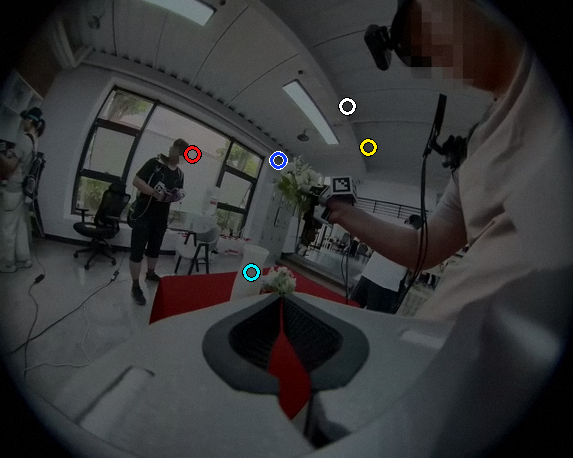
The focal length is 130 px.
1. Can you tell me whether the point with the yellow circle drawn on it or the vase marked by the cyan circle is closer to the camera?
The vase marked by the cyan circle.
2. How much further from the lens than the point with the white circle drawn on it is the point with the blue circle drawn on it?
188 cm.
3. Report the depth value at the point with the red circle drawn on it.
219 cm.
